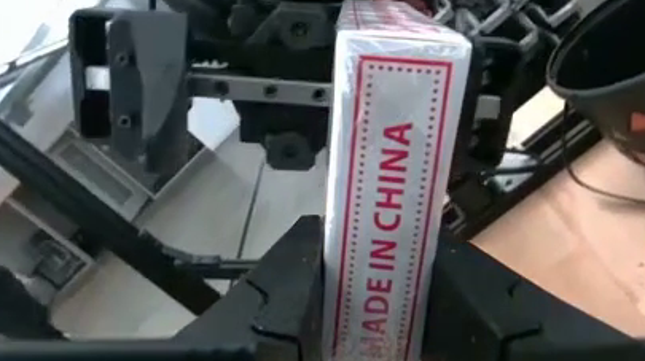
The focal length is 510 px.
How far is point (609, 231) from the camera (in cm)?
49.3
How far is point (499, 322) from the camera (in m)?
0.061
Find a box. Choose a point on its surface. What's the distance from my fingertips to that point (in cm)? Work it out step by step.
Where the fingertips would meet: pixel (361, 235), depth: about 10.9 cm
Box: pixel (402, 56), depth: about 6.9 cm
Forward = object depth - fingertip depth = 6.9 - 10.9 = -4.0 cm
Right of the fingertips: about 0.2 cm
Down from the fingertips: about -3.1 cm
Total distance = sqrt(forward^2 + right^2 + down^2) = sqrt((-4.0)^2 + 0.2^2 + (-3.1)^2) = 5.1 cm
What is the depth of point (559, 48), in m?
0.538
